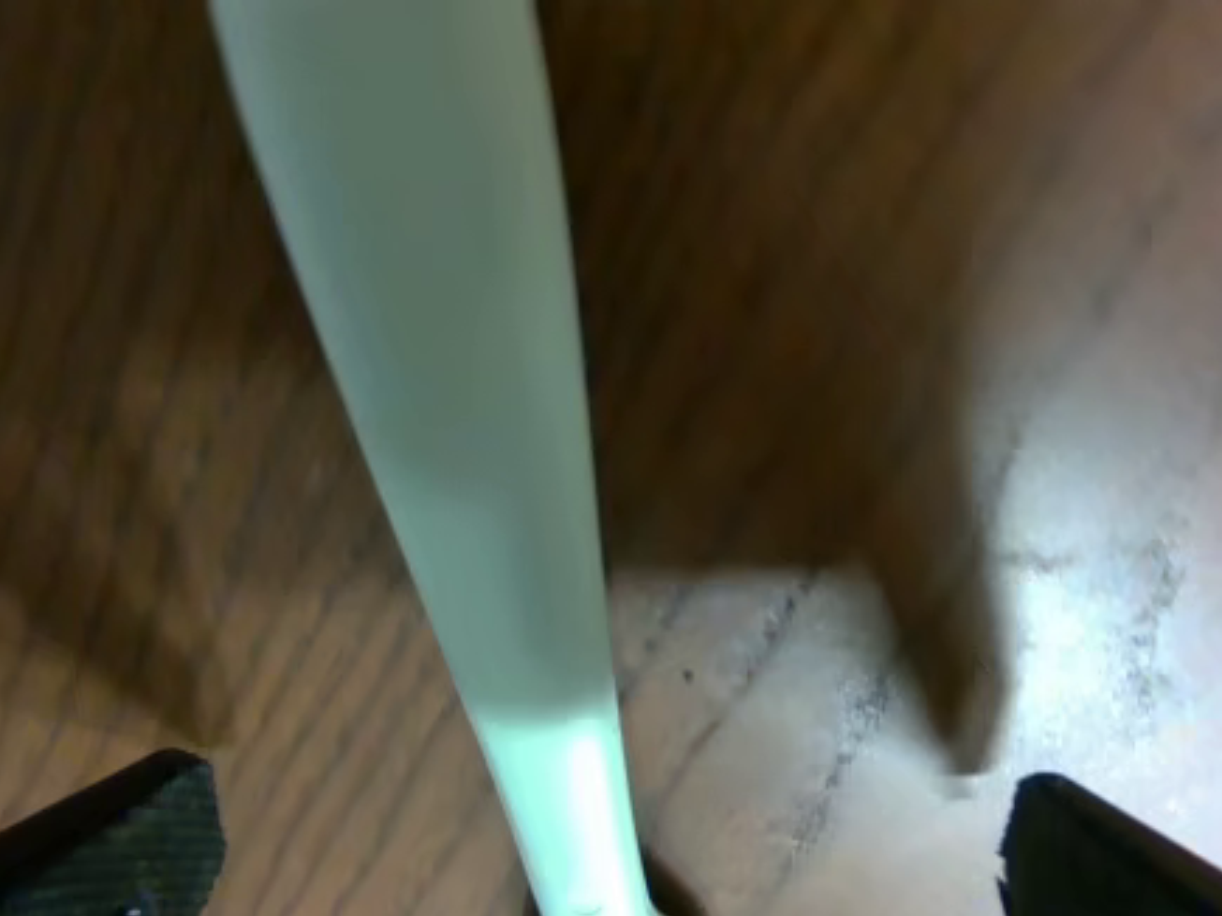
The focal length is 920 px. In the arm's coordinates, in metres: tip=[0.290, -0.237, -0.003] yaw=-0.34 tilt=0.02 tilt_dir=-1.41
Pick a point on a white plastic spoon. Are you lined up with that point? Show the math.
White plastic spoon: pixel (391, 88)
Spot straight below the gripper: (602, 822)
Offset right in the image ≈ -0.015 m
Offset up in the image ≈ 0.071 m
Image right, in the arm's axes = (cos(yaw), sin(yaw)) = (cos(-0.34), sin(-0.34)) = (0.943, -0.333)
Image up, in the arm's axes = (-sin(yaw), cos(yaw)) = (0.333, 0.943)
Move = offset right · image right + offset up · image up = -0.015 · (0.943, -0.333) + 0.071 · (0.333, 0.943) = (0.009, 0.072) m
New position = tip + move = (0.290, -0.237) + (0.009, 0.072) = (0.299, -0.165) m
Distance to move = √(0.009² + 0.072²) = 0.073 m
Lined up (within 0.02 m)? 0.073 ≥ 0.02, so no
